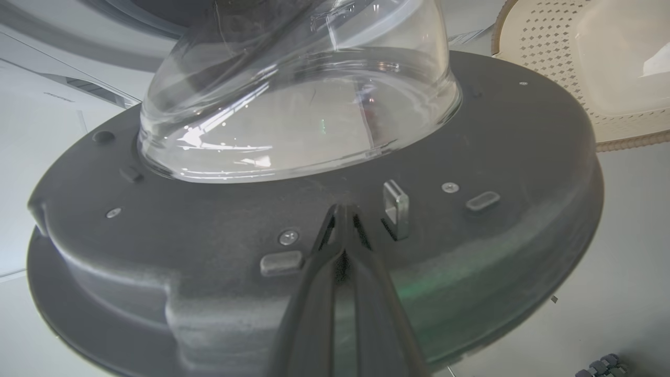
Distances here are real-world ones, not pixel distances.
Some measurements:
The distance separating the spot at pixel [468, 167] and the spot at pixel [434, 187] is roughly 2.4 cm.
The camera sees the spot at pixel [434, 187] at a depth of 13.4 cm.
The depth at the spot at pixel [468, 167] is 13.9 cm.
